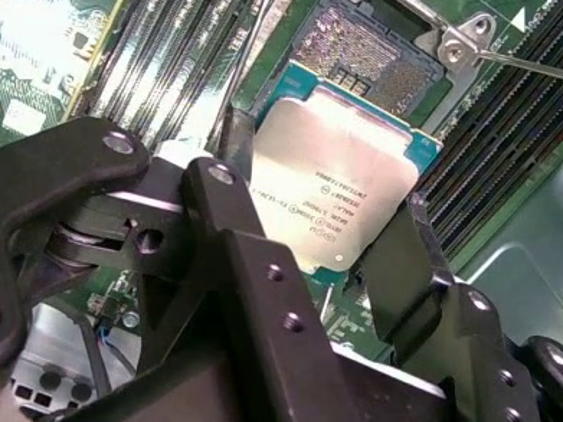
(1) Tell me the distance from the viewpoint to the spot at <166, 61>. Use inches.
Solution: 7.8 inches
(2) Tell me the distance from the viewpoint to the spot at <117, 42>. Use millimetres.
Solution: 196 millimetres
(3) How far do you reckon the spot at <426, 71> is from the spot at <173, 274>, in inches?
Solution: 5.3 inches
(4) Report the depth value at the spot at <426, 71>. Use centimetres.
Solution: 20.4 centimetres
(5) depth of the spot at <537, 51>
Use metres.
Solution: 0.202 metres
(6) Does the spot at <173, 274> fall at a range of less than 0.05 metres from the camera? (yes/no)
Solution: No
